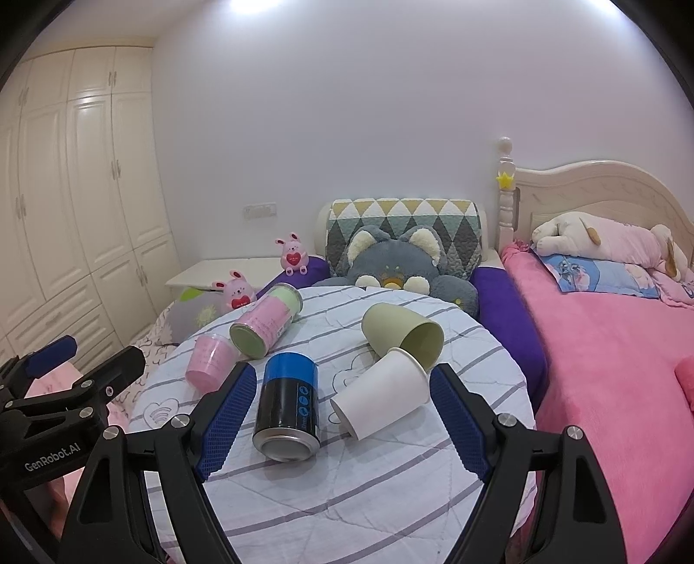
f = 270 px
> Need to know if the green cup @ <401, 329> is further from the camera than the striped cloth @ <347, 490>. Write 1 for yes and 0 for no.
1
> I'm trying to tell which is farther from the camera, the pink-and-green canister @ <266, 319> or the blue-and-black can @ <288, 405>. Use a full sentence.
Comparing how far the pink-and-green canister @ <266, 319> and the blue-and-black can @ <288, 405> are from the camera, the farther is the pink-and-green canister.
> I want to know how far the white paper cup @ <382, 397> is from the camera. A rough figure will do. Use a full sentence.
The z-distance from the camera to the white paper cup @ <382, 397> is 24 cm.
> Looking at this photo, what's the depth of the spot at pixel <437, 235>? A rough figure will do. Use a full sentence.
In camera coordinates, the spot at pixel <437, 235> has a depth of 101 cm.
